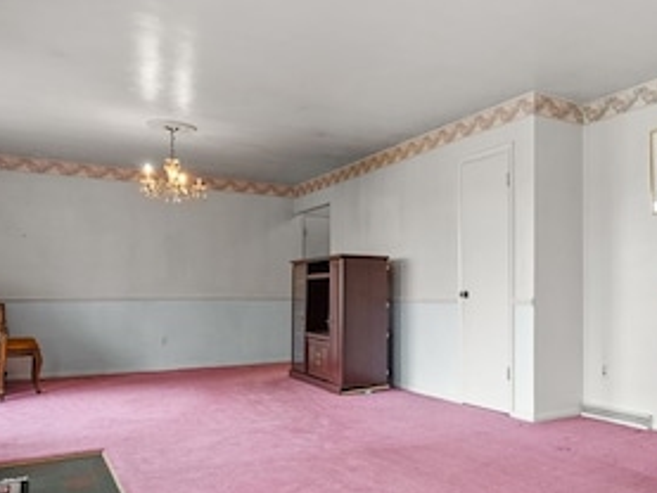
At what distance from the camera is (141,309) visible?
9083 mm

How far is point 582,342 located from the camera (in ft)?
16.5

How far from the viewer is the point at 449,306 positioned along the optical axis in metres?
6.15

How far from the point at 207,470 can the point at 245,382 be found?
3812mm

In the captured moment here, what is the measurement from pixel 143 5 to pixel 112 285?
5.56 meters

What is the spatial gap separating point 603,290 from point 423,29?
245cm

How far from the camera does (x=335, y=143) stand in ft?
23.4

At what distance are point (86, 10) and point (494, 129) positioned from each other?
3.05 m

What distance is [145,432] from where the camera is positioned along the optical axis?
4.99 m

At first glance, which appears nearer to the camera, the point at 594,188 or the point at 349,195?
the point at 594,188

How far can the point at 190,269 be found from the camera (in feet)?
30.6

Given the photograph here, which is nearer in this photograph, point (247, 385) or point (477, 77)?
point (477, 77)

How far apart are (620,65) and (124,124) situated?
4554 millimetres

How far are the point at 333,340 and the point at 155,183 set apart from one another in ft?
7.60

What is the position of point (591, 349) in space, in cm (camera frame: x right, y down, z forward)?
(214, 84, 496)

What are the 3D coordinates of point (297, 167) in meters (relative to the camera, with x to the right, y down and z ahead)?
(-0.30, -0.95, 8.50)

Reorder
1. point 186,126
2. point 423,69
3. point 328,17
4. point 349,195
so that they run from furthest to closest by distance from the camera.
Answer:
point 349,195
point 186,126
point 423,69
point 328,17

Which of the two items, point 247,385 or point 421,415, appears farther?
point 247,385

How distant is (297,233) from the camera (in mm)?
9917

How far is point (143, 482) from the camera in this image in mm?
3680

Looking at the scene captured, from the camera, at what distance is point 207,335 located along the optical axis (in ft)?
30.8

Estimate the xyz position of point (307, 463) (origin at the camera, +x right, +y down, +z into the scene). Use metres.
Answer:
(-0.11, 1.30, 3.88)

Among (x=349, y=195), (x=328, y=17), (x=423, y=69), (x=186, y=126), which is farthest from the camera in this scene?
(x=349, y=195)
